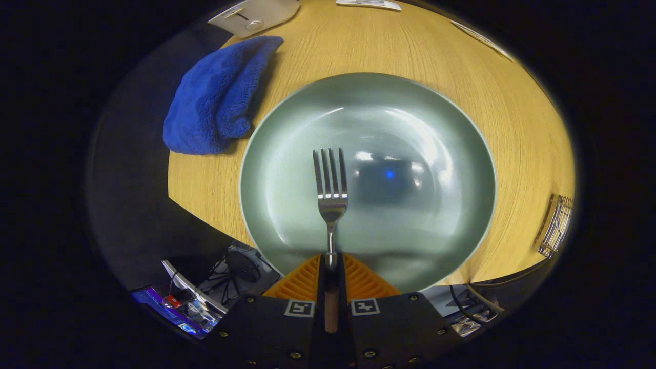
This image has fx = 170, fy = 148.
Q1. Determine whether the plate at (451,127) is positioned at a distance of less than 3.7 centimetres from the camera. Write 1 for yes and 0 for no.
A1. 0

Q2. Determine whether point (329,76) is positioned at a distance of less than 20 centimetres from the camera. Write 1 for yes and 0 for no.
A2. 1

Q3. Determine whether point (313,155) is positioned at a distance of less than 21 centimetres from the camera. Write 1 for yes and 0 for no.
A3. 1

